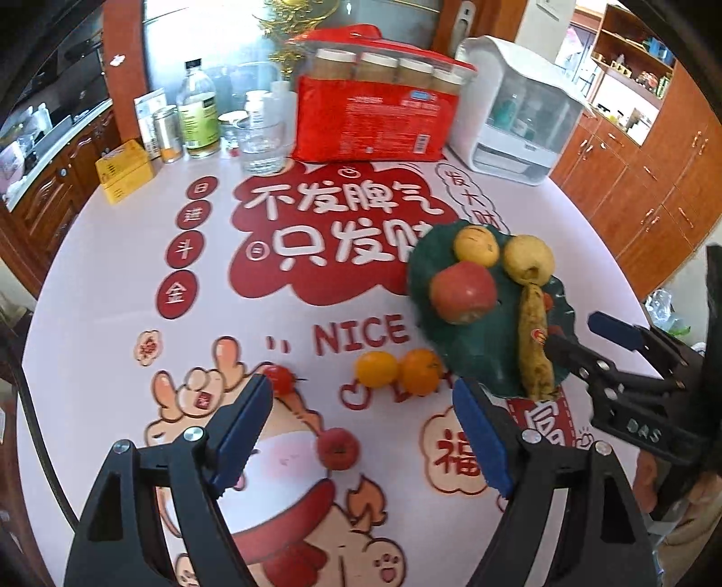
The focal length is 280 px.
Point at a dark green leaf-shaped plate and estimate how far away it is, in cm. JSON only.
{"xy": [479, 349], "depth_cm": 26.5}
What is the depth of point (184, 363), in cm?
22.0
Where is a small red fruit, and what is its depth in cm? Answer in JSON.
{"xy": [337, 447], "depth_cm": 18.3}
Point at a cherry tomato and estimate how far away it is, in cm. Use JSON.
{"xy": [282, 378], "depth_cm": 21.1}
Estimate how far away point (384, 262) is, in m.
0.317
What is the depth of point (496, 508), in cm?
18.5
